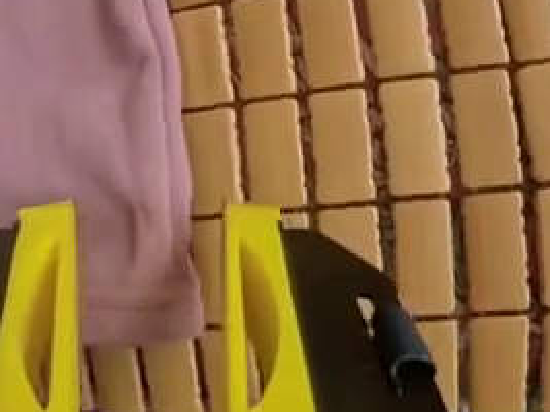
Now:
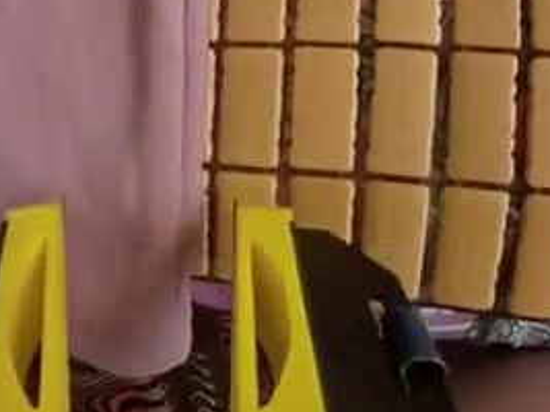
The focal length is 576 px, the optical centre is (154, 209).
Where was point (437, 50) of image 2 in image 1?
[449, 197]
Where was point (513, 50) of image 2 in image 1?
[518, 186]
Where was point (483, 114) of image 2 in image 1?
[496, 249]
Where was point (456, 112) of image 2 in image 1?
[472, 251]
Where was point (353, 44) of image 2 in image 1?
[372, 201]
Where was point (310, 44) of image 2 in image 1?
[332, 206]
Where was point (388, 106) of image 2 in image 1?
[411, 254]
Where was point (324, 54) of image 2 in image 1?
[347, 214]
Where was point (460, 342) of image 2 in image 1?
out of view
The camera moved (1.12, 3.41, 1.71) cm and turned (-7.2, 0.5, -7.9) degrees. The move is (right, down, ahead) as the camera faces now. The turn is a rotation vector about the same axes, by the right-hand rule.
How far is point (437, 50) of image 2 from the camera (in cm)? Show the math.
Same point in image 1: (449, 197)
Lens distortion: too large to triangulate
Depth by eye ≈ 15.4 cm
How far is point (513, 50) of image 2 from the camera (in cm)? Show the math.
Same point in image 1: (518, 186)
Lens distortion: too large to triangulate
Depth by eye ≈ 14.4 cm
